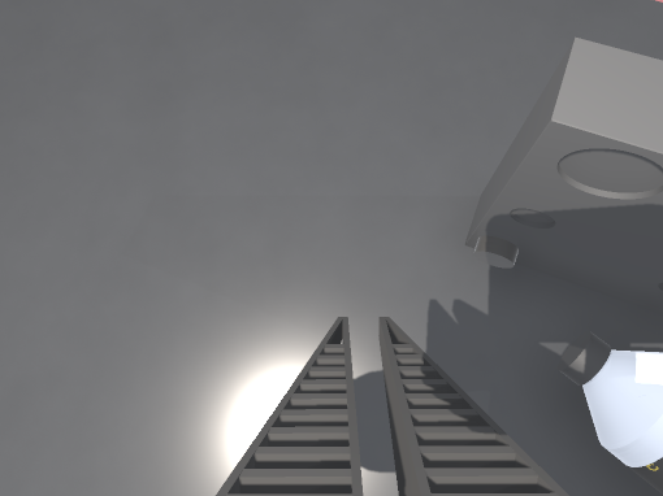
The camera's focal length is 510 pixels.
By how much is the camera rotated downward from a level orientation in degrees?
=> 75
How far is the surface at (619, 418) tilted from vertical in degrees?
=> 30
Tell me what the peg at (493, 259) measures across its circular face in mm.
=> 27
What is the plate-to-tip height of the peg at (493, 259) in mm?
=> 11
